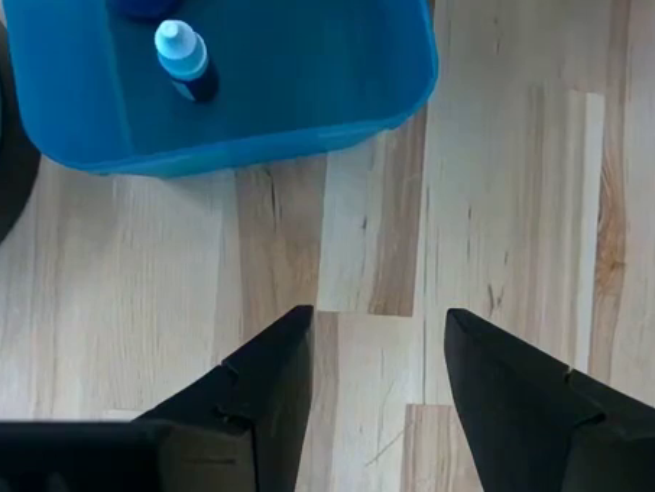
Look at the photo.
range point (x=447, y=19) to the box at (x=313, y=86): 7.2 centimetres
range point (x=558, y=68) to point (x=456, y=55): 5.1 centimetres
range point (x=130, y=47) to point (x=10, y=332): 13.3 centimetres
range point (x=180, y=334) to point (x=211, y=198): 6.1 centimetres
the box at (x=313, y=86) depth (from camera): 21.4 centimetres
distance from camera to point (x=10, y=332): 20.2 centimetres
